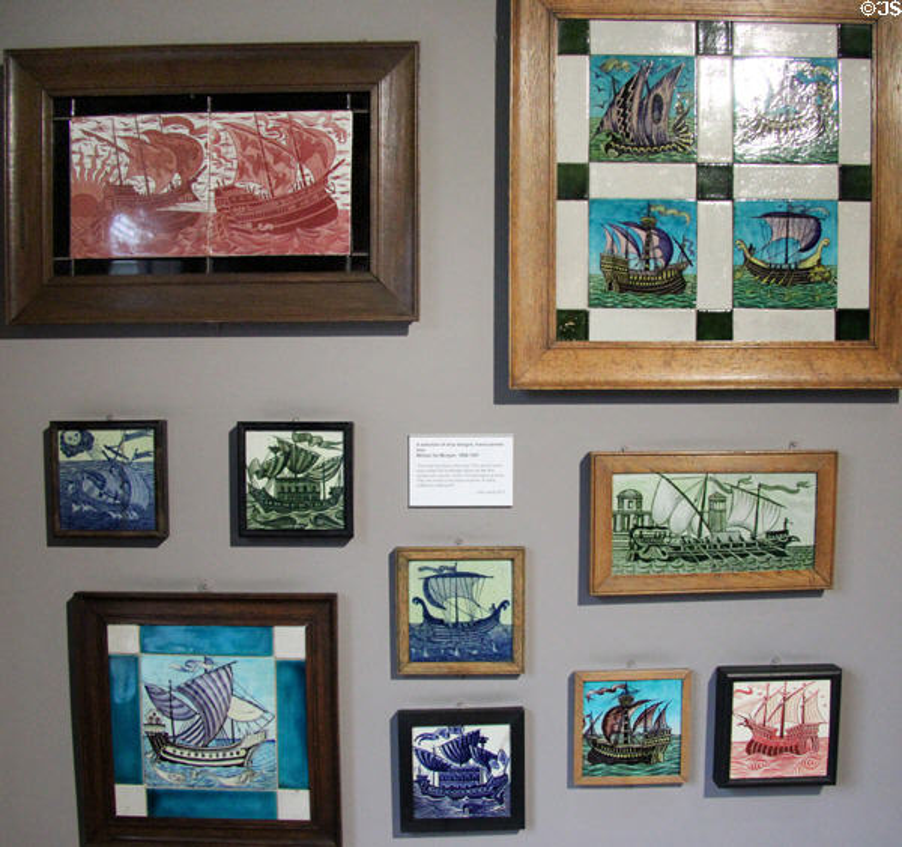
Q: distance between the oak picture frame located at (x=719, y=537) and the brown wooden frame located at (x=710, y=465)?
The distance of the oak picture frame located at (x=719, y=537) from the brown wooden frame located at (x=710, y=465) is about 11cm.

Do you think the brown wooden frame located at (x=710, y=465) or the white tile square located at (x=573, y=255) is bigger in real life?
In actual size, the bigger of the white tile square located at (x=573, y=255) and the brown wooden frame located at (x=710, y=465) is the brown wooden frame.

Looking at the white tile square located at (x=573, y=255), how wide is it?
The white tile square located at (x=573, y=255) is roughly 5cm across.

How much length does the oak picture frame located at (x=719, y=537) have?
The real-world length of the oak picture frame located at (x=719, y=537) comes to approximately 36cm.

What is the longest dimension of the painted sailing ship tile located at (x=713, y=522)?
The physical length of the painted sailing ship tile located at (x=713, y=522) comes to roughly 29cm.

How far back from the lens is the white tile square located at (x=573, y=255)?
The camera sees the white tile square located at (x=573, y=255) at a depth of 131cm.

